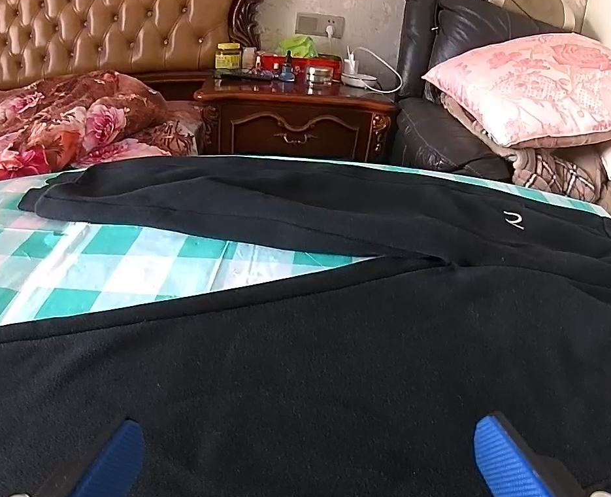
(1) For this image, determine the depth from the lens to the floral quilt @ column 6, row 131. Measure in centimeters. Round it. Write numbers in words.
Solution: Eighty-eight centimetres.
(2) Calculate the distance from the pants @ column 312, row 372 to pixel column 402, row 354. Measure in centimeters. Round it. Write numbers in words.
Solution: Seven centimetres.
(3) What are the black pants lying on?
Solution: A green-and-white checked cloth
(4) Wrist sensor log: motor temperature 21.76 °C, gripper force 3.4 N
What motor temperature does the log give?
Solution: 21.76 °C
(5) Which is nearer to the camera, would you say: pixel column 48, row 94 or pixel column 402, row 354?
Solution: Pixel column 402, row 354.
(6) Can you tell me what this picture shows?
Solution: A pair of black pants is spread out on a green-and-white checked cloth in a bedroom, with a wooden nightstand, a tufted headboard and a pink pillow in the background.
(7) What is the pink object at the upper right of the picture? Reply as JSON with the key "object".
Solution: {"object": "pillow"}
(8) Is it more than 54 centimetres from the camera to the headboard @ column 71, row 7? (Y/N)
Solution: Y.
